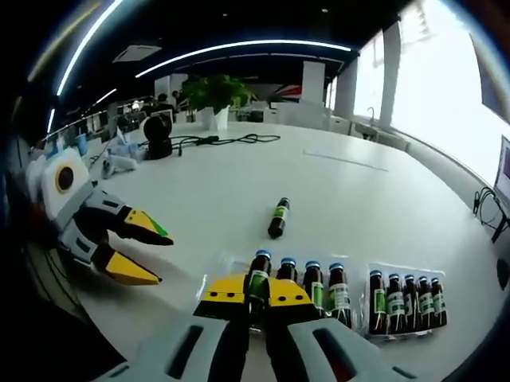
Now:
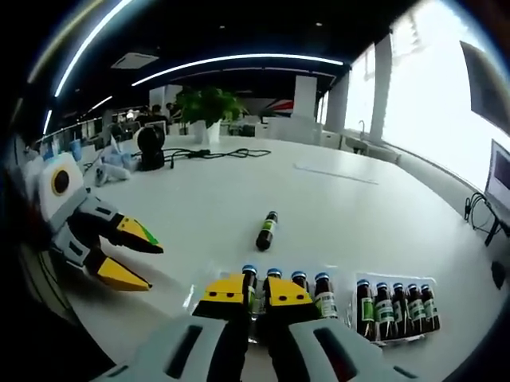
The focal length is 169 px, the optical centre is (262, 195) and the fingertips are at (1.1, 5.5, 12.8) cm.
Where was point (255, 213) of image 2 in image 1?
[266, 199]
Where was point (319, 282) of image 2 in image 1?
[333, 273]
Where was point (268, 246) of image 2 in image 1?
[280, 233]
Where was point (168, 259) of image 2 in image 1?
[179, 250]
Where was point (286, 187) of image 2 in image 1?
[297, 173]
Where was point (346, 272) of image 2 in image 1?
[358, 262]
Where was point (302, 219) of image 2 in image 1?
[314, 205]
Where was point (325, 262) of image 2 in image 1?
[335, 251]
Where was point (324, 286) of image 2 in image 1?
[338, 277]
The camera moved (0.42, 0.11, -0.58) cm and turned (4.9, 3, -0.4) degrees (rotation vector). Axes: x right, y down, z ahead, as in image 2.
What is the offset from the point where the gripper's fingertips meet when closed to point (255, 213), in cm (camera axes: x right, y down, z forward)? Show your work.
Match in image 1: (266, 199)
Lens distortion: small
Corrected for the turn = (266, 199) rotated by (-4.9, -3, 0.4) degrees = (257, 214)
Shift in x = 257 - 255 = 2 px, too small to triangulate
Estimated depth ~ 27.3 cm
Right of the camera = (x - centre x) * depth / focal length = (255 - 262) * 27.3 / 169 = -1.1 cm
Down from the camera = (y - centre y) * depth / focal length = (213 - 195) * 27.3 / 169 = 2.9 cm
From the fingertips = (right, down, depth) - fingertips = (-1.1, 2.9, 27.3) - (1.1, 5.5, 12.8) = (-2.2, -2.6, 14.5) cm
Would the fingertips close on that exact spot? no
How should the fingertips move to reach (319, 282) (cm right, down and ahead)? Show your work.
Match in image 1: (333, 273)
Lens distortion: too large to triangulate
Estimated depth ~ 14.0 cm
Right of the camera ~ 5.5 cm
Down from the camera ~ 8.4 cm
From the fingertips = (right, down, depth) - fingertips = (5.5, 8.4, 14.0) - (1.1, 5.5, 12.8) = (4.4, 2.9, 1.2) cm
Would the fingertips close on that exact spot? no
